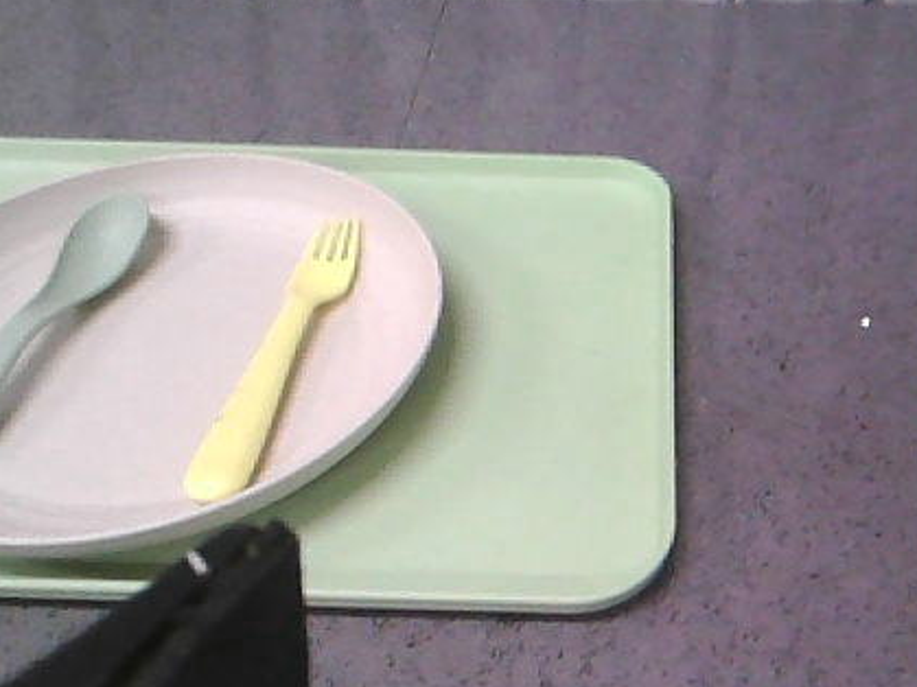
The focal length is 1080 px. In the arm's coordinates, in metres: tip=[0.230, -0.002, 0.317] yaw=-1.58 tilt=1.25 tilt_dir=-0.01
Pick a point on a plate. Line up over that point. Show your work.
Plate: pixel (149, 390)
Where the gripper would land: below the picture
Gap right in the picture ≈ -0.191 m
Gap up in the picture ≈ 0.235 m
Picture right, in the arm's axes = (cos(yaw), sin(yaw)) = (cos(-1.58), sin(-1.58)) = (-0.009, -1.000)
Picture up, in the arm's axes = (-sin(yaw), cos(yaw)) = (1.000, -0.009)
Move = gap right · picture right + gap up · picture up = -0.191 · (-0.009, -1.000) + 0.235 · (1.000, -0.009) = (0.237, 0.189) m
New position = tip + move = (0.230, -0.002) + (0.237, 0.189) = (0.467, 0.187) m
Distance to move = √(0.237² + 0.189²) = 0.303 m
Lined up to begin with (within 0.02 m)? 0.303 ≥ 0.02, so no
